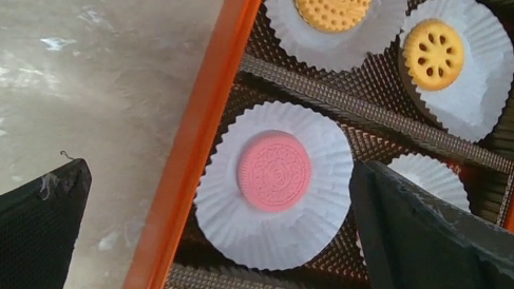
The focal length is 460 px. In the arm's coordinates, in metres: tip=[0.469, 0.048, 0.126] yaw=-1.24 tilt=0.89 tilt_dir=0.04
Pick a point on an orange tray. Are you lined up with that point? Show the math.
Orange tray: at (183, 276)
Spot straight below the gripper: (192, 151)
Error right in the image ≈ -0.003 m
Error up in the image ≈ -0.058 m
Image right, in the arm's axes = (cos(yaw), sin(yaw)) = (cos(-1.24), sin(-1.24)) = (0.325, -0.946)
Image up, in the arm's axes = (-sin(yaw), cos(yaw)) = (0.946, 0.325)
Move = error right × image right + error up × image up = -0.003 × (0.325, -0.946) + (-0.058) × (0.946, 0.325) = (-0.056, -0.016) m
Goal = tip + move = (0.469, 0.048) + (-0.056, -0.016) = (0.413, 0.032) m
Distance to move = √((-0.056)² + (-0.016)²) = 0.058 m
Lined up (within 0.02 m)? 0.058 ≥ 0.02, so no
